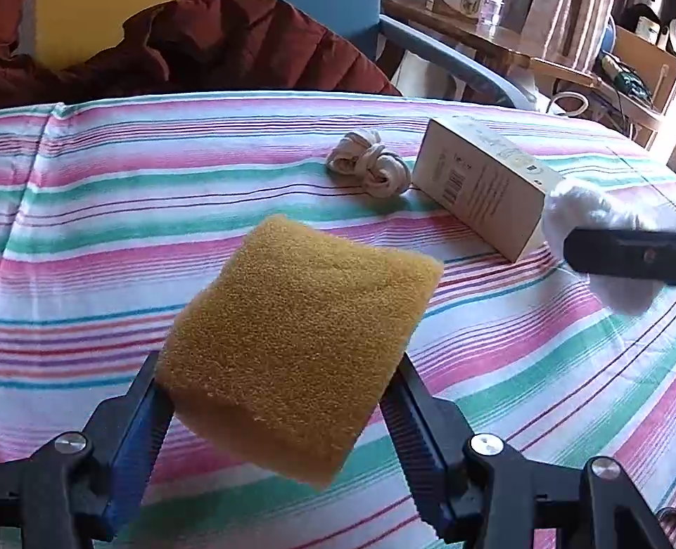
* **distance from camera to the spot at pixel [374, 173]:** 27 cm
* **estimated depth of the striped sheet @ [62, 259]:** 17 cm
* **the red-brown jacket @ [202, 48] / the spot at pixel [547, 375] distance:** 49 cm
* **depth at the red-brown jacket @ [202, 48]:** 45 cm
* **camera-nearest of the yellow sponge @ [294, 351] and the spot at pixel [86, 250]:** The yellow sponge @ [294, 351]
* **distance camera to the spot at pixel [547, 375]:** 19 cm
